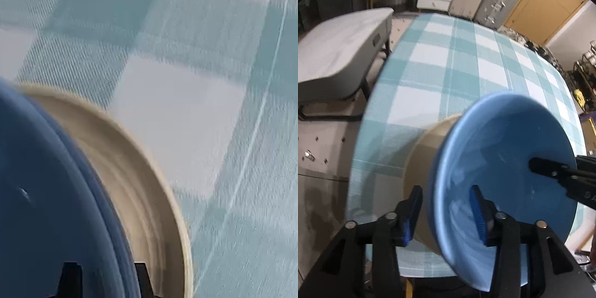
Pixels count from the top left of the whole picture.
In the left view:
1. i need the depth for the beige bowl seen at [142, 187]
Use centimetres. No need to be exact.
17 centimetres
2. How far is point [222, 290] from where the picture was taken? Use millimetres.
180 millimetres
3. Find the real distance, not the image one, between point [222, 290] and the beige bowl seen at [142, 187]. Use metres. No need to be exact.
0.08 metres
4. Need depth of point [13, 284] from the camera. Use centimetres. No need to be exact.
14 centimetres
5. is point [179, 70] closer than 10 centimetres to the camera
no
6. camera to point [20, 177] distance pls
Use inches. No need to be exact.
6 inches
